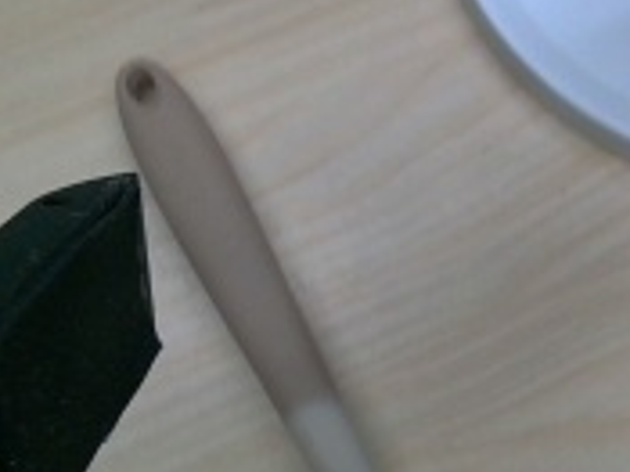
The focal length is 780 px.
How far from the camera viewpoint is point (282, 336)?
20.7cm

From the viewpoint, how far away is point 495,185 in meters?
0.23

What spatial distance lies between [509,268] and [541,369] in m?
0.03

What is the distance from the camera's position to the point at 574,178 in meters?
0.23

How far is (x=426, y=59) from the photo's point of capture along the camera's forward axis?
247 millimetres

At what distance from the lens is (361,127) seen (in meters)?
0.24

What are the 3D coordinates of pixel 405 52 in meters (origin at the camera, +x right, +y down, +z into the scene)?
(0.029, -0.059, 0.248)

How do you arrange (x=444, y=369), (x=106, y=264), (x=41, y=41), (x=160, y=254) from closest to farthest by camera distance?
(x=106, y=264)
(x=444, y=369)
(x=160, y=254)
(x=41, y=41)

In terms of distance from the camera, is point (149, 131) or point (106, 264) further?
point (149, 131)

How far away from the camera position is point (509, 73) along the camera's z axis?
241 mm

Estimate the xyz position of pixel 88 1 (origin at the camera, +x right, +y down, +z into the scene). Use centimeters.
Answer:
(-7.4, -7.7, 26.7)

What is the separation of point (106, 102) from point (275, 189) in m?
0.06

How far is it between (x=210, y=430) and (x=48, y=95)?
0.12 metres

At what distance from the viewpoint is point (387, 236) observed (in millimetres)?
229

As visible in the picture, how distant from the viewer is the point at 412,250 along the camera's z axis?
0.23 metres

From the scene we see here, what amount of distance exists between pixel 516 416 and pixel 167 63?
0.502 feet

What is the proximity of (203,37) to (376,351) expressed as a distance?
0.12 metres

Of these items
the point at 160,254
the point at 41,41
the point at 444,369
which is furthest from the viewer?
the point at 41,41

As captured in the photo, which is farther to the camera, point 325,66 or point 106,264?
point 325,66

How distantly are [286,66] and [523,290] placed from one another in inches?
4.04

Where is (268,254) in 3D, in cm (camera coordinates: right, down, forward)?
(-1.2, 0.5, 21.9)

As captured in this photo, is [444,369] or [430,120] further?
[430,120]

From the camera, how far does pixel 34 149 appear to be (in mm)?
251
